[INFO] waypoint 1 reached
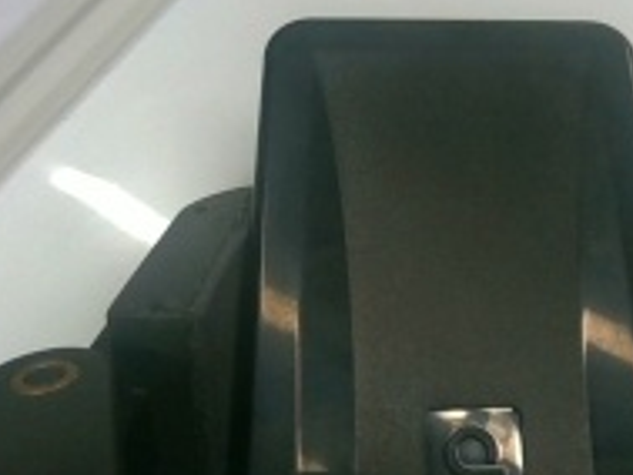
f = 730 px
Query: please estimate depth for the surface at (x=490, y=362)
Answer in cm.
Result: 7.3 centimeters.
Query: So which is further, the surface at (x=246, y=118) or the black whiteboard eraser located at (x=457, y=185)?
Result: The surface at (x=246, y=118).
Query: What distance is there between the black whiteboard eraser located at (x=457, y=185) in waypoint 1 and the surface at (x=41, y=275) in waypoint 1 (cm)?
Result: 7.0 centimeters.
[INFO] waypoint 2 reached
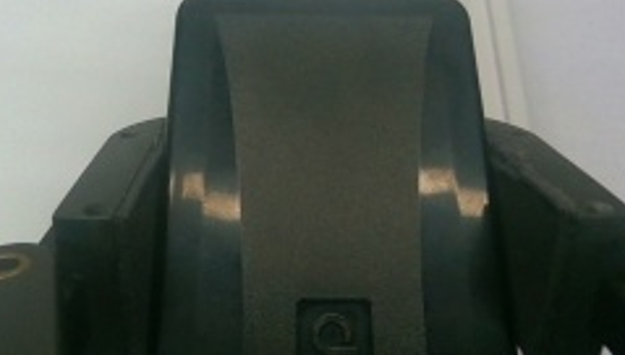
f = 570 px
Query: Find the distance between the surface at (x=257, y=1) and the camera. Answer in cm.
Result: 8.7 centimeters.
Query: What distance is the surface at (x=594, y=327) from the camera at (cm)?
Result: 7.4 centimeters.
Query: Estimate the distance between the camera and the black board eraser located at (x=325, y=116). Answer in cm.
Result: 8.3 centimeters.
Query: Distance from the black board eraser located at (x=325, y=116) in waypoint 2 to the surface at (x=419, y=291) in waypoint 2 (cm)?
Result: 2.8 centimeters.
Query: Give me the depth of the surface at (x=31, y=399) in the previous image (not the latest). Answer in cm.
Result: 6.4 centimeters.
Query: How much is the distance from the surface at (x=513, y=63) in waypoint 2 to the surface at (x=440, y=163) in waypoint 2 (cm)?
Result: 11.6 centimeters.
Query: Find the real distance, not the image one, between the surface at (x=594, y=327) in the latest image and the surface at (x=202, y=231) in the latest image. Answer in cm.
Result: 5.2 centimeters.
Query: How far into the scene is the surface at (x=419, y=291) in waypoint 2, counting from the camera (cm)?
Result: 7.5 centimeters.
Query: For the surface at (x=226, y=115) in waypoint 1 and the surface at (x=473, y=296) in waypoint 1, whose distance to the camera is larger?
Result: The surface at (x=226, y=115) in waypoint 1.
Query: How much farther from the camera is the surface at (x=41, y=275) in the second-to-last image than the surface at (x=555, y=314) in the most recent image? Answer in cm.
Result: 4.5 centimeters.
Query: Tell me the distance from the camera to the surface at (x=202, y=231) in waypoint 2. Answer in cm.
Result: 8.0 centimeters.
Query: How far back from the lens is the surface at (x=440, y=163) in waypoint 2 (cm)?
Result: 8.3 centimeters.
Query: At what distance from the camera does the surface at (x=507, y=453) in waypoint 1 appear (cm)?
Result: 6.9 centimeters.
